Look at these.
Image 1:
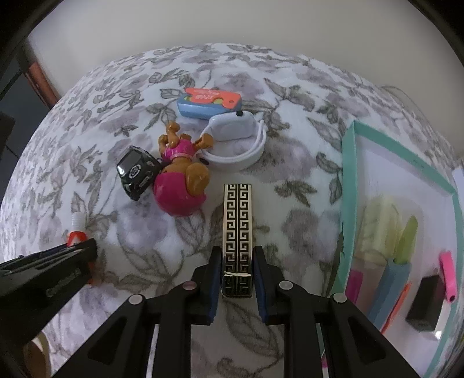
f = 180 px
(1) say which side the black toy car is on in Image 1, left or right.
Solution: Left.
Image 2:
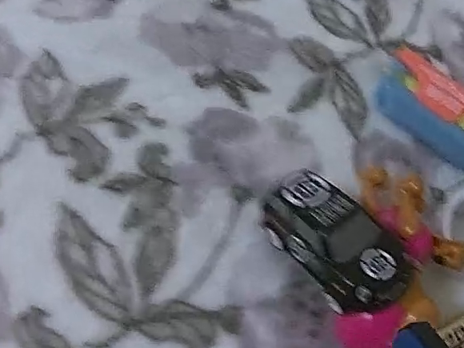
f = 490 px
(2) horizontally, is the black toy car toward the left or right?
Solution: Right.
